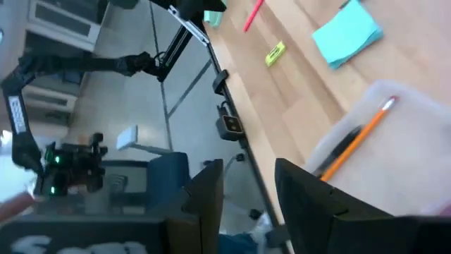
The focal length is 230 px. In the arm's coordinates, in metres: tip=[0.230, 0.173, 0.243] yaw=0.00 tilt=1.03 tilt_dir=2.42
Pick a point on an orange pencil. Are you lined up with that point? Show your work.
Orange pencil: pixel (345, 155)
Going straight down, the gripper lands at: (405, 178)
Offset right in the picture ≈ -0.062 m
Offset up in the picture ≈ 0.032 m
Picture right, in the arm's axes = (cos(yaw), sin(yaw)) = (cos(0.00), sin(0.00)) = (1.000, 0.000)
Picture up, in the arm's axes = (-sin(yaw), cos(yaw)) = (0.000, 1.000)
Move = offset right × picture right + offset up × picture up = -0.062 × (1.000, 0.000) + 0.032 × (0.000, 1.000) = (-0.062, 0.032) m
Target = tip + move = (0.230, 0.173) + (-0.062, 0.032) = (0.168, 0.205) m
Length of the move = √((-0.062)² + 0.032²) = 0.070 m
Lined up (within 0.02 m)? 0.070 ≥ 0.02, so no
